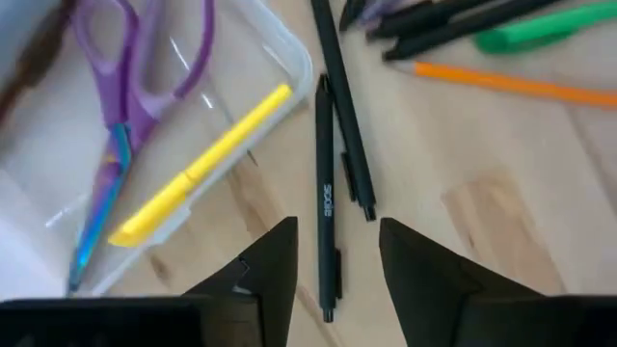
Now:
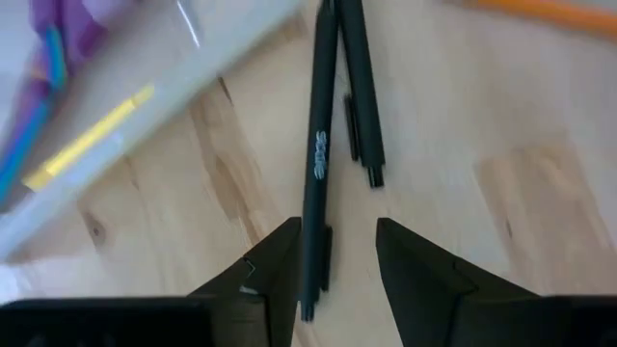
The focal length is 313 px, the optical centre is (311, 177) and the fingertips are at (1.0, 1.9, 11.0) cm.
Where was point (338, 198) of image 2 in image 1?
[343, 231]
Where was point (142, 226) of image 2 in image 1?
[196, 263]
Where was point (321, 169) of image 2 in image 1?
[329, 210]
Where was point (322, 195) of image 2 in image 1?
[331, 230]
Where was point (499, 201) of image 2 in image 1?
[462, 221]
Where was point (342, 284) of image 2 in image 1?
[353, 295]
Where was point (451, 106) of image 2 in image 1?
[421, 153]
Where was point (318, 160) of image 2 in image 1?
[326, 205]
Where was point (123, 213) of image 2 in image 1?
[181, 254]
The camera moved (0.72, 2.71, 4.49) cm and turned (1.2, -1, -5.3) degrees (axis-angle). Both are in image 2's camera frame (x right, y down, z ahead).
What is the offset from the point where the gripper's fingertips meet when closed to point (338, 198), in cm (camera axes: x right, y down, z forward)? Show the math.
Match in image 1: (343, 231)
Lens distortion: small
Without the rotation = (343, 231) rotated by (-1.2, 1, 5.3) degrees = (343, 241)
Parallax in y = 241 - 198 = 43 px
Pixels from centre = 241 - 177 = 64 px
Depth = (focal length * move down - pixels from centre * move ahead) / parallax = (313 * 2.71 - 64 * 4.49) / 43 = (848.23 - 287.36) / 43 = 560.87 / 43 = 13.0 cm
Right of the camera = (x - centre x) * depth / focal length = (338 - 311) * 13.0 / 313 = 1.1 cm
Down from the camera = (y - centre y) * depth / focal length = (198 - 177) * 13.0 / 313 = 0.9 cm
From the fingertips = (right, down, depth) - fingertips = (1.1, 0.9, 13.0) - (1.0, 1.9, 11.0) = (0.1, -1.0, 2.0) cm
Is that point where the fingertips would close? no
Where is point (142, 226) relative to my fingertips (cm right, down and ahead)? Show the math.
Match in image 1: (196, 263)
Lens distortion: small
Without the rotation = (196, 263) rotated by (-1.2, 1, 5.3) degrees = (194, 259)
Parallax in x = 194 - 142 = 52 px
Pixels from centre = 194 - 311 = -117 px
Depth = (focal length * move right - pixels from centre * move ahead) / parallax = (313 * 0.72 - (-117) * 4.49) / 52 = (225.36 - (-525.33)) / 52 = 750.69 / 52 = 14.4 cm
Right of the camera = (x - centre x) * depth / focal length = (142 - 311) * 14.4 / 313 = -7.8 cm
Down from the camera = (y - centre y) * depth / focal length = (226 - 177) * 14.4 / 313 = 2.3 cm
From the fingertips = (right, down, depth) - fingertips = (-7.8, 2.3, 14.4) - (1.0, 1.9, 11.0) = (-8.8, 0.4, 3.4) cm
Is that point where the fingertips would close? no
